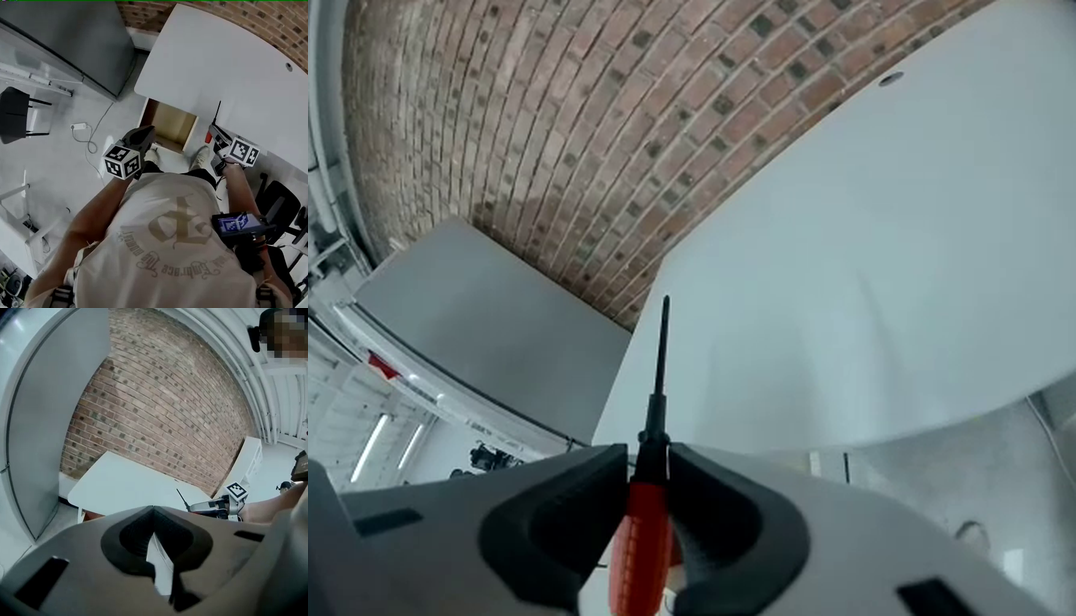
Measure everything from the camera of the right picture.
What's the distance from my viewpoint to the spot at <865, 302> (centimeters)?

18.8

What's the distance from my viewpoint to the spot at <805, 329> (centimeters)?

22.2

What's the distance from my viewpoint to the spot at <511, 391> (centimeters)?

55.6

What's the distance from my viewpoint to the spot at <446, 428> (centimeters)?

340.7

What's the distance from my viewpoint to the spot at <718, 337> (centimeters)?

31.6

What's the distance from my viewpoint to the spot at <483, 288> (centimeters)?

62.2

